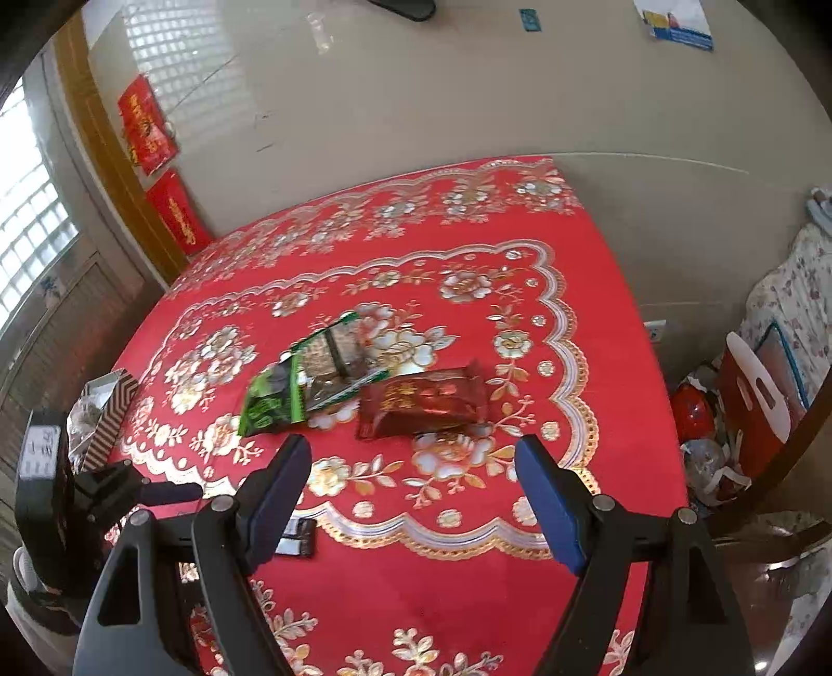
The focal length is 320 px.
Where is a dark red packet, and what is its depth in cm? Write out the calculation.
Pixel: (424, 403)
Opposite edges: (358, 416), (489, 394)
Apparent size = √((489 - 358)² + (416 - 394)²) = 133 px
Real size ≈ 8.1 cm
Depth = focal length × real size / apparent size = 320 × 8.1 / 133 = 19.5 cm
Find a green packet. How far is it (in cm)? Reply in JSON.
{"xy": [270, 401], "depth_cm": 21.4}
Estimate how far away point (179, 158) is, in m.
0.525
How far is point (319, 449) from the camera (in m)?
0.208
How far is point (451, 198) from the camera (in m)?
0.407
